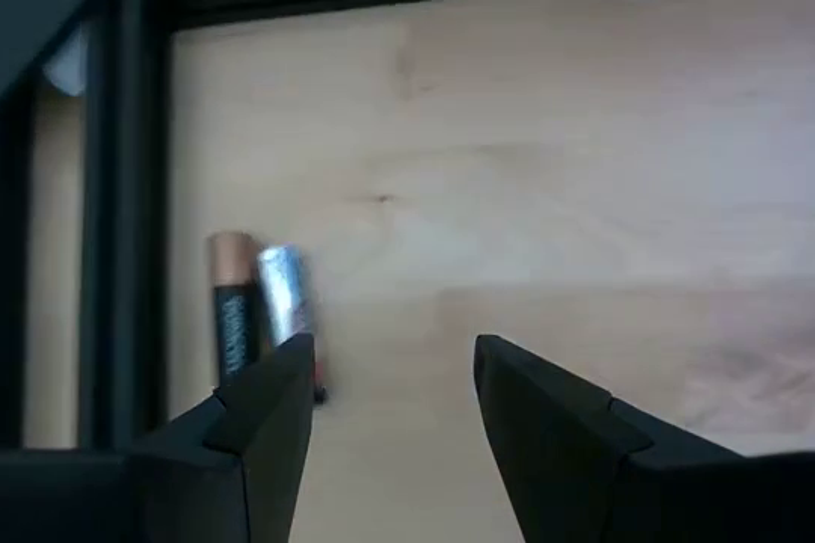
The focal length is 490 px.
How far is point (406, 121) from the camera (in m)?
0.16
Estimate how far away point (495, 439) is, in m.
0.09
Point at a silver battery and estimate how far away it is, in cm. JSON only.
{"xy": [278, 258], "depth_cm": 15.1}
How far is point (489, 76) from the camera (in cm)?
15.7
